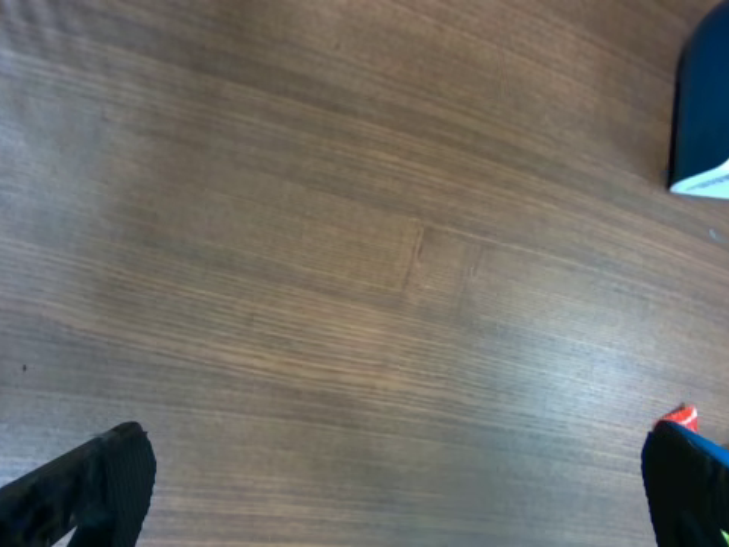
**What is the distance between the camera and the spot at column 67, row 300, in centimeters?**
23.5

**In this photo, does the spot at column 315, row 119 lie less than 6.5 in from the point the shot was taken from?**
no

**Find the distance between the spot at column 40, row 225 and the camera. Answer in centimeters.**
23.2

